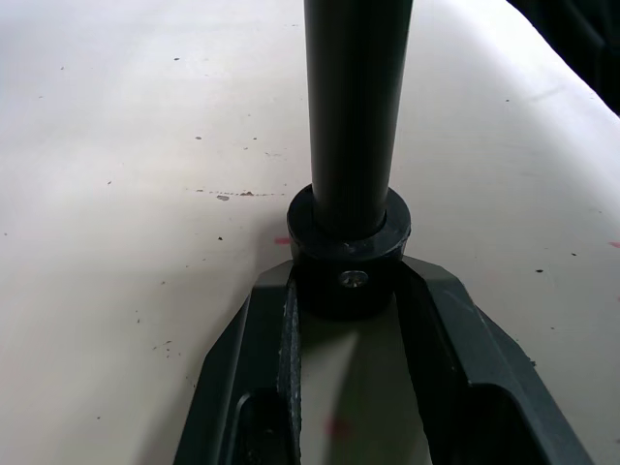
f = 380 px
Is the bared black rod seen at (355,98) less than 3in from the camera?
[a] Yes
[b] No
a

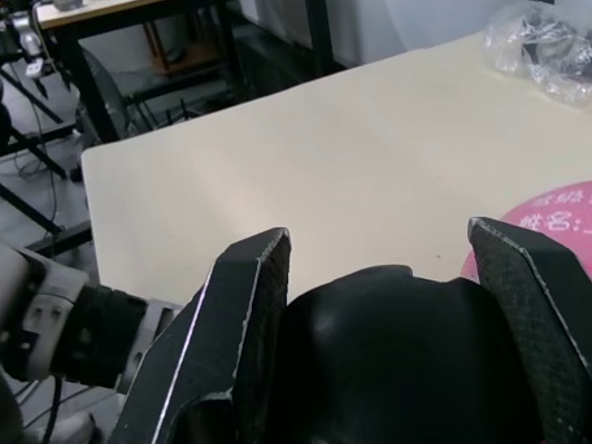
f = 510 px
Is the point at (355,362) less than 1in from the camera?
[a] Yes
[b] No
b

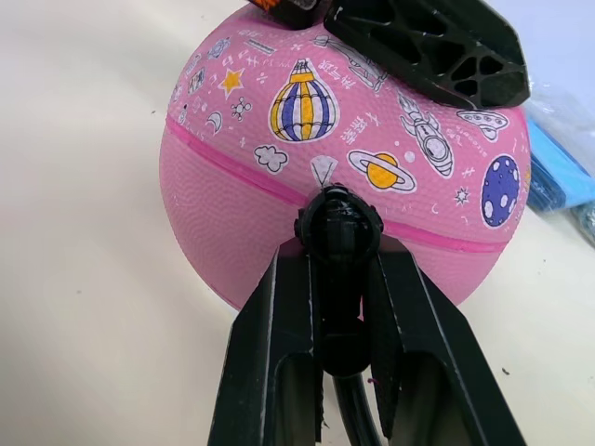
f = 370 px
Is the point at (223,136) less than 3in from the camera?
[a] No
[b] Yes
a

